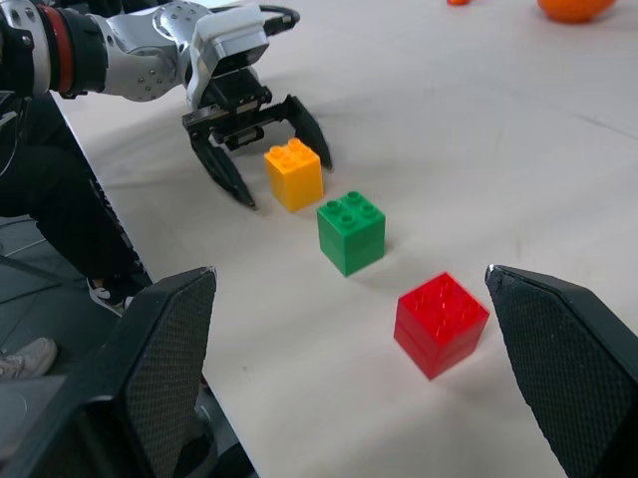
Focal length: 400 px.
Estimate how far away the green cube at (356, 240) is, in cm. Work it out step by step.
Actual size ≈ 4.4 cm
Endpoints: (336, 200), (368, 264)
Size in the image = √((368 - 336)² + (264 - 200)²) = 72 px
Depth = focal length × actual size / size in the image = 400 × 4.4 / 72 = 24.4 cm
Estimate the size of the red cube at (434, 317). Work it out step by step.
Actual size ≈ 4.1 cm
Endpoints: (412, 291), (467, 355)
Size in the image = √((467 - 412)² + (355 - 291)²) = 84 px
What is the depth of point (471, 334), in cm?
17.9
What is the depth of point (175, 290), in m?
0.075
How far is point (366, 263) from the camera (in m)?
0.244
